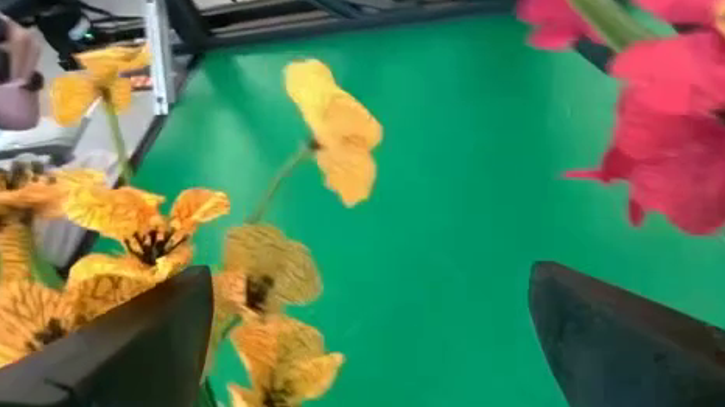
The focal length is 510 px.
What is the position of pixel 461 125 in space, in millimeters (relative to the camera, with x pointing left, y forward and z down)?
(-83, 438, -67)

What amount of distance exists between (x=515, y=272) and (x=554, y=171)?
88 mm

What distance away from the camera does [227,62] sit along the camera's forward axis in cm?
61.8

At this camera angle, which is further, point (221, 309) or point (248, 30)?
point (248, 30)

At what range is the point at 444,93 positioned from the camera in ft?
1.524

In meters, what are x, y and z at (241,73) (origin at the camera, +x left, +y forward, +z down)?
(0.146, 0.593, -0.156)

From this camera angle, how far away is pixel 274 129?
51.2cm

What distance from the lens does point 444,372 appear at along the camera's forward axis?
0.322 meters

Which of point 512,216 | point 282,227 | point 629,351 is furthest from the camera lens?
point 282,227

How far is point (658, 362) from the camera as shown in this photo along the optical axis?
0.240 feet

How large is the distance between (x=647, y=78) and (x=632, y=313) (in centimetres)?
5.1

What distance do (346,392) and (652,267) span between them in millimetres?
207

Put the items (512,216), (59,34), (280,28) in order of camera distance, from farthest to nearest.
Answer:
1. (59,34)
2. (280,28)
3. (512,216)

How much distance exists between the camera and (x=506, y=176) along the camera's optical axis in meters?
0.394

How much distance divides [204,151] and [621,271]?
1.317 ft

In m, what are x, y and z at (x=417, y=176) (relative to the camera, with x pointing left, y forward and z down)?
(-0.044, 0.420, -0.022)

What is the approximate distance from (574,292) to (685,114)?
43 millimetres

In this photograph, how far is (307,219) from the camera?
43.0 centimetres

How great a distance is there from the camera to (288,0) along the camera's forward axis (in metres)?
0.608

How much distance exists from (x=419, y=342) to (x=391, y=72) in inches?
11.00

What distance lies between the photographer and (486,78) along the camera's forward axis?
45.9 centimetres

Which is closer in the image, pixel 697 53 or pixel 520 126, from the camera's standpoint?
pixel 697 53
